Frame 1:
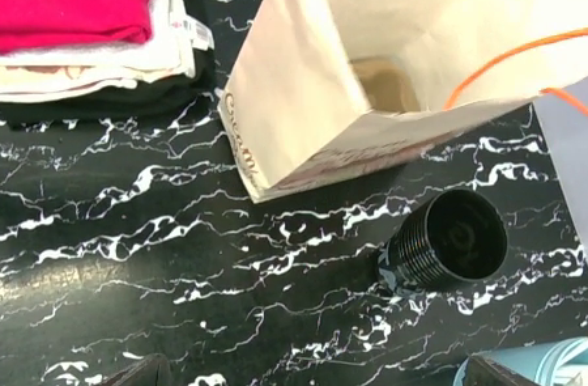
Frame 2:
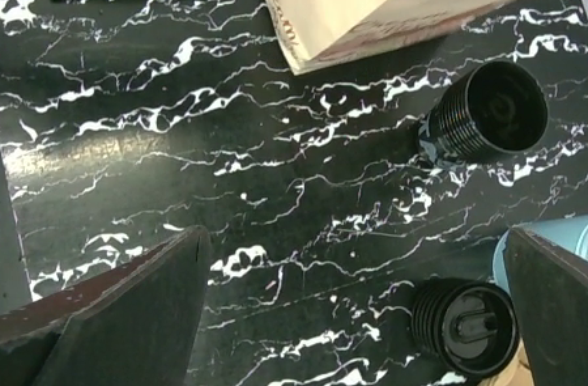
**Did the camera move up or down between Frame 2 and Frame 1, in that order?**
Up

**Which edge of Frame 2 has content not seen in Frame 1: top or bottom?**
Bottom

